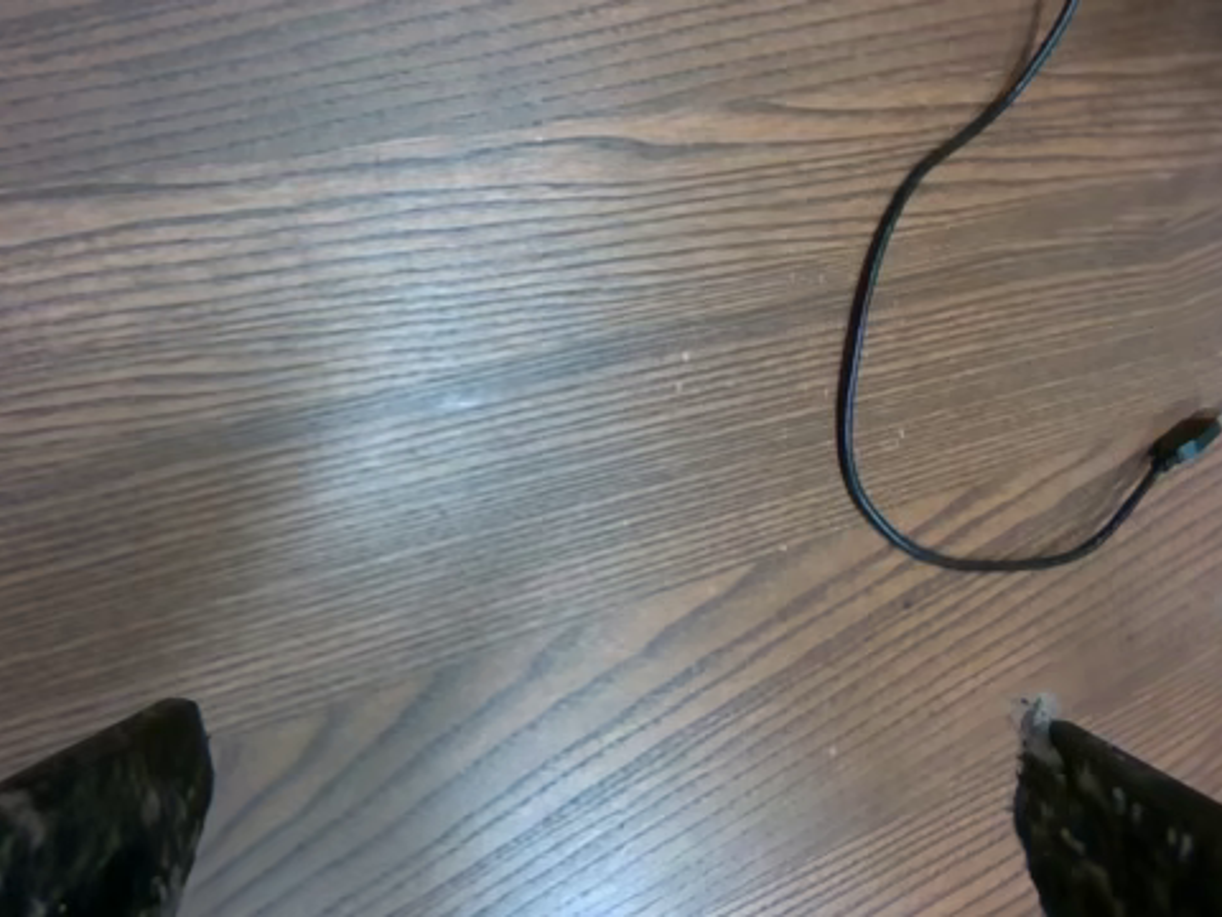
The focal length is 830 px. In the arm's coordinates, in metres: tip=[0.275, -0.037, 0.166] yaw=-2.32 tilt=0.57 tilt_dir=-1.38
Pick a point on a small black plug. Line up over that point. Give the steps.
Small black plug: pixel (1187, 441)
Spot straight below the gripper: (423, 561)
Error right in the picture ≈ 0.343 m
Error up in the picture ≈ 0.044 m
Picture right, in the arm's axes = (cos(yaw), sin(yaw)) = (cos(-2.32), sin(-2.32)) = (-0.681, -0.732)
Picture up, in the arm's axes = (-sin(yaw), cos(yaw)) = (0.732, -0.681)
Move = error right × picture right + error up × picture up = 0.343 × (-0.681, -0.732) + 0.044 × (0.732, -0.681) = (-0.201, -0.281) m
Target = tip + move = (0.275, -0.037) + (-0.201, -0.281) = (0.074, -0.318) m
Distance to move = √((-0.201)² + (-0.281)²) = 0.345 m
Lined up already (within 0.02 m)? 0.345 ≥ 0.02, so no
